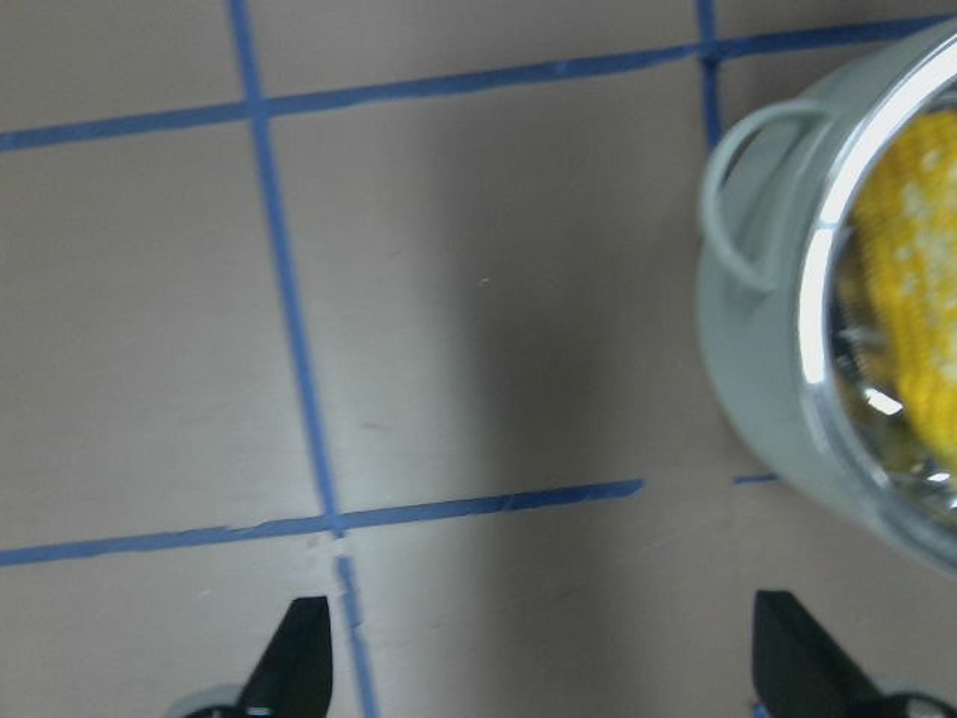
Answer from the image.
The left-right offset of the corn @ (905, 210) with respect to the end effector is 167 millimeters right.
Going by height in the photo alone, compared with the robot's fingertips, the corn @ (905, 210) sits higher.
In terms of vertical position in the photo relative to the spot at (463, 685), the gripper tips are further up.
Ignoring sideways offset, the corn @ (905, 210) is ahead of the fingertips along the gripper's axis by 149 millimeters.
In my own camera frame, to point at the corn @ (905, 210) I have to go up.
